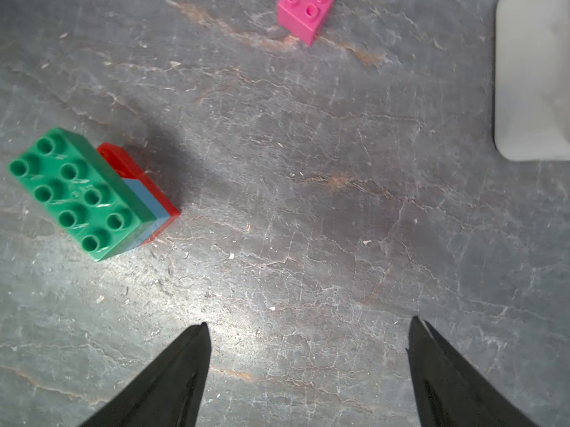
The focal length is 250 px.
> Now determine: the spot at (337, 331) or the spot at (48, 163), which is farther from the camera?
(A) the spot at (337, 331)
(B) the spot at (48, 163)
(A) the spot at (337, 331)
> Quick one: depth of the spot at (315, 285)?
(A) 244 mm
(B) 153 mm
(B) 153 mm
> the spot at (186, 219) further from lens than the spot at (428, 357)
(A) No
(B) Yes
(B) Yes
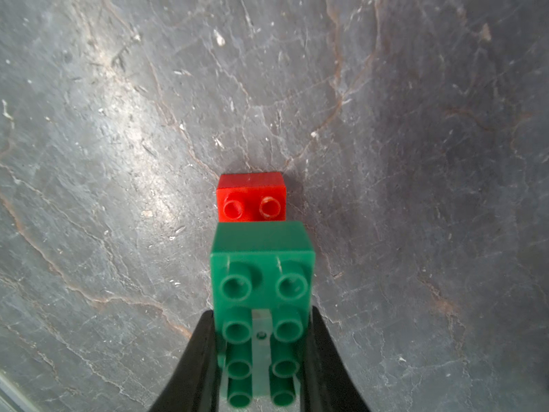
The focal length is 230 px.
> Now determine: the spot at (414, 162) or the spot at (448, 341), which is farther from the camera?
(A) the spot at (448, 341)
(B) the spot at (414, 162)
(A) the spot at (448, 341)
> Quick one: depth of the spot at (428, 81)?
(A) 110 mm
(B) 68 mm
(A) 110 mm
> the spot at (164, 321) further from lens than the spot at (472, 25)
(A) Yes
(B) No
(A) Yes
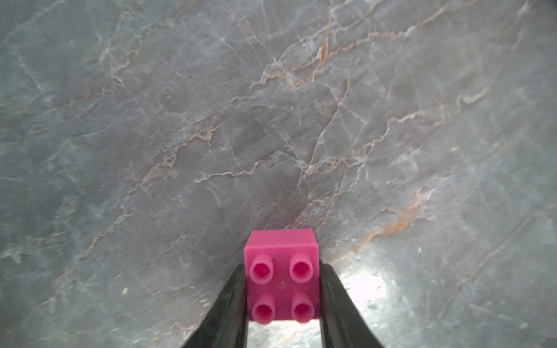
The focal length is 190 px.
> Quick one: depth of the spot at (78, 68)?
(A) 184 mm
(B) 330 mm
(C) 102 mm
(C) 102 mm
